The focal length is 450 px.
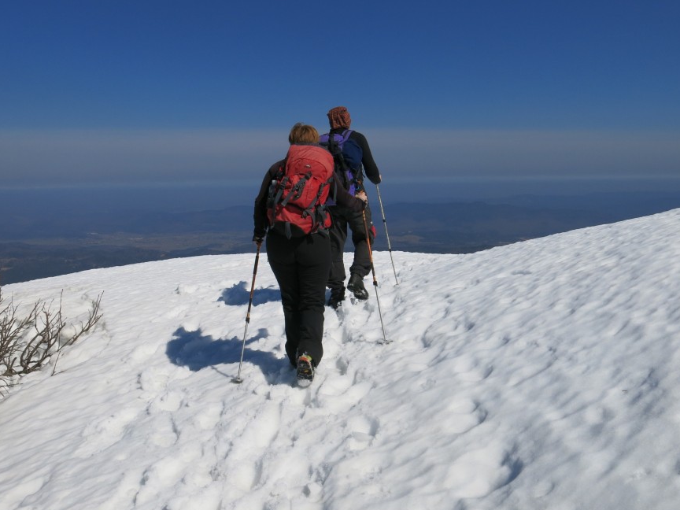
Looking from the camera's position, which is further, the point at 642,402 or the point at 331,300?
the point at 331,300

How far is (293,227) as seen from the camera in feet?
16.0

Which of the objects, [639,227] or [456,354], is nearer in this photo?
[456,354]

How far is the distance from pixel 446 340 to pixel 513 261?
162 inches

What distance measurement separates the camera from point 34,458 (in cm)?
492

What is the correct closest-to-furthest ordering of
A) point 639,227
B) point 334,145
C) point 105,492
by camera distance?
point 105,492, point 334,145, point 639,227

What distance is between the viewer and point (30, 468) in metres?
4.73

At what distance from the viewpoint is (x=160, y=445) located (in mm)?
4657

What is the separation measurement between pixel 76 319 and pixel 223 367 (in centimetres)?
475

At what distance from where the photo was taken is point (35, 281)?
16.8m

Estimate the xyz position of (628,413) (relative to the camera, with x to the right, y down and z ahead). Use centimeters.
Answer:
(195, 107, 310)

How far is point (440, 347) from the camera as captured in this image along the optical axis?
5554mm

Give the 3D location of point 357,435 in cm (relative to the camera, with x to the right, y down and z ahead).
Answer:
(16, 162, 403)

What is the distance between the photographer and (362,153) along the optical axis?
24.1ft

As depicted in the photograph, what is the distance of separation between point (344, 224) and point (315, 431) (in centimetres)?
411

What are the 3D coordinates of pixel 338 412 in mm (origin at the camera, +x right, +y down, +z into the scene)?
(-23, 1612, 4600)

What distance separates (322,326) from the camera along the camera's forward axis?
5464 mm

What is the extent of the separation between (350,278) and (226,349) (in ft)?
8.11

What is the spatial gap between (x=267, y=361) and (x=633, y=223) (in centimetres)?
887

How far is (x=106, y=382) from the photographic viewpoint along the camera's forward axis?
6658mm

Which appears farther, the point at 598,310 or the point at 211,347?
the point at 211,347

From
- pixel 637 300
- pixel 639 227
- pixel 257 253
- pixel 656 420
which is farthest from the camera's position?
pixel 639 227

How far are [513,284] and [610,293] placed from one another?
6.23 ft
